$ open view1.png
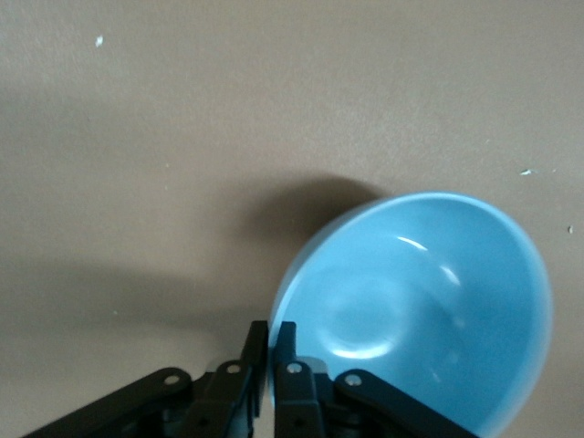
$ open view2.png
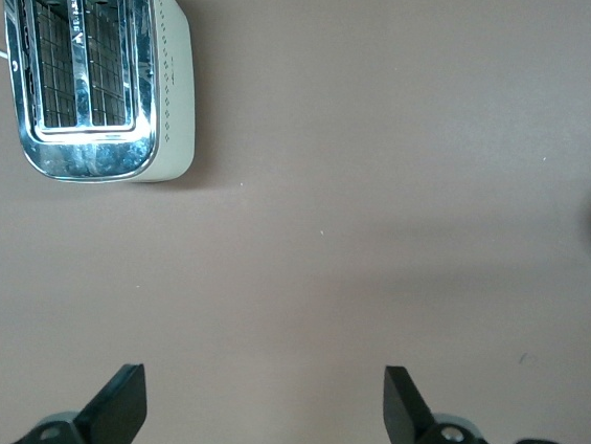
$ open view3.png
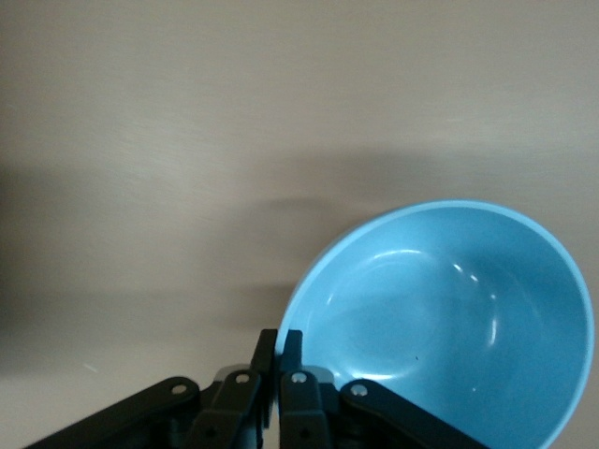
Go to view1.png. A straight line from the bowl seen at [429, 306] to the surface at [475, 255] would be 3.6 centimetres long.
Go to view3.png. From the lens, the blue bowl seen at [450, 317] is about 18.5 centimetres away.
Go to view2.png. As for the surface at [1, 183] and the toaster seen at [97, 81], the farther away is the surface at [1, 183].
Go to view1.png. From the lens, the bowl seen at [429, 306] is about 18.7 centimetres away.
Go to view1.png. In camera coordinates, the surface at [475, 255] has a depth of 17.1 centimetres.
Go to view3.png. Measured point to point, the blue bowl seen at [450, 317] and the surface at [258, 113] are 15.3 centimetres apart.
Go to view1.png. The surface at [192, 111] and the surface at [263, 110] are 3.2 centimetres apart.
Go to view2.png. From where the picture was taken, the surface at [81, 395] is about 63.9 centimetres away.
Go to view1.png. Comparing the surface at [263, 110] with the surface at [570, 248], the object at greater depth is the surface at [570, 248].
